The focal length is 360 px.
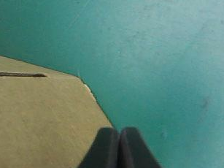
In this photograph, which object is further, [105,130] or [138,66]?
[138,66]

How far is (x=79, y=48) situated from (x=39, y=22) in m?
0.038

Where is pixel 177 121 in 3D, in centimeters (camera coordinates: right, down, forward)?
(4.7, 2.7, 26.3)

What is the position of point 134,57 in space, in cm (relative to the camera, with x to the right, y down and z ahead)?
(1.7, -2.0, 26.6)

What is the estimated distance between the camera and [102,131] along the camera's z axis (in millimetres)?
115

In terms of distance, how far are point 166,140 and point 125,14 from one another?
0.097m

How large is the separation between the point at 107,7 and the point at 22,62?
7.7cm

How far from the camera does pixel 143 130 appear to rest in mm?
268

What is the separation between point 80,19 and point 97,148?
18.4cm

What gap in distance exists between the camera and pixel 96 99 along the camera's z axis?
27.4 centimetres

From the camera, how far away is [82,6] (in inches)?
10.72

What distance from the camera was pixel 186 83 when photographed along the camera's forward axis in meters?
0.260

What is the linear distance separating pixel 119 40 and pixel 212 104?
8.2cm

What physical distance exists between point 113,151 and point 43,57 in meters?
0.191

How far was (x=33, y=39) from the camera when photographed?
0.282 metres

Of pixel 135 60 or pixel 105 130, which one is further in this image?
pixel 135 60

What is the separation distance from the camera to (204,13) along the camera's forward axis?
254 mm

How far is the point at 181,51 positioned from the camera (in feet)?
0.851

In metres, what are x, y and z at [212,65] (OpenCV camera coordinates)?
(0.071, -0.013, 0.255)

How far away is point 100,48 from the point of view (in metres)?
0.271

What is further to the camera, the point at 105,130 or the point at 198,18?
the point at 198,18
